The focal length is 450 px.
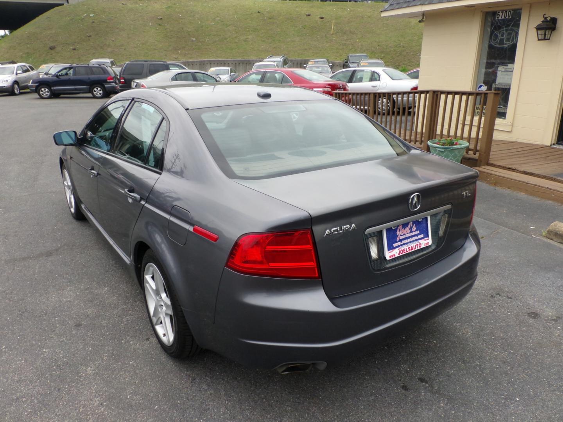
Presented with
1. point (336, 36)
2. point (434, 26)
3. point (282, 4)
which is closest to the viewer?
point (434, 26)

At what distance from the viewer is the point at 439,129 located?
972 centimetres

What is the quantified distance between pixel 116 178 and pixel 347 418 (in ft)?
7.36

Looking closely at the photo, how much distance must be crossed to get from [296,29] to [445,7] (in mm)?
44525

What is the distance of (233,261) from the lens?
2.11m

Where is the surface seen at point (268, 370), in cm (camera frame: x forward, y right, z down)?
(227, -7, 80)

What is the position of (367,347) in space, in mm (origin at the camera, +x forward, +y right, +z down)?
(2260, 427, 680)

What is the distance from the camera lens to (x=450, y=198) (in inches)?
101

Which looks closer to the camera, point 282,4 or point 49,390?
point 49,390

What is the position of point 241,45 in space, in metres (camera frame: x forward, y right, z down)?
(46.62, -4.08, -16.97)

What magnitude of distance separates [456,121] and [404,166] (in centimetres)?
457

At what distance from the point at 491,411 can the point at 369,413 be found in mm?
638

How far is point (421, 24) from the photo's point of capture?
160ft

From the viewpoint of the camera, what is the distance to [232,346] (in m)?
2.24

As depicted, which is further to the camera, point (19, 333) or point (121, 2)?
point (121, 2)

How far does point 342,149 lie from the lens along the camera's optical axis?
294cm

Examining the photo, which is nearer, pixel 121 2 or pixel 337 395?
pixel 337 395

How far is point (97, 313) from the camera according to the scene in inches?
132

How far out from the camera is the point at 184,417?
2.37m

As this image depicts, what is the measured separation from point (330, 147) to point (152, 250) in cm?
129

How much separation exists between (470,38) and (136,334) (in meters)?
8.80

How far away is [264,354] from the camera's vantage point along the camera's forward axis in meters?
2.17

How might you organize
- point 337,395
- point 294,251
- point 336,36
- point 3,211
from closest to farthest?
point 294,251 < point 337,395 < point 3,211 < point 336,36
